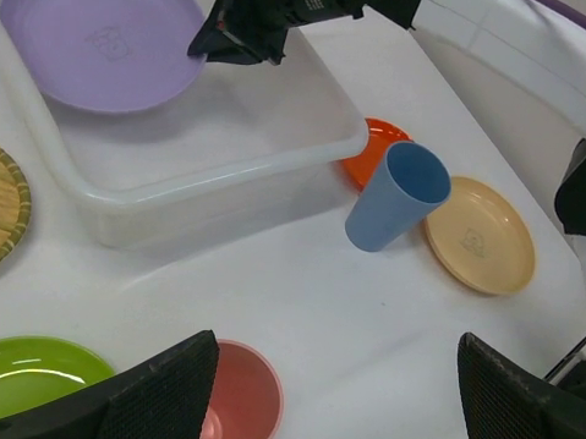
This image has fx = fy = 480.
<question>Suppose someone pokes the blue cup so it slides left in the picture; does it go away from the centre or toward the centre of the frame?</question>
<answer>toward the centre</answer>
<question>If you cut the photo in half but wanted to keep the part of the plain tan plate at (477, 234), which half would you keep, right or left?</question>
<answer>right</answer>
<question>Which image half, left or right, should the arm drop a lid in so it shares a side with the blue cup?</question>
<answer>right</answer>
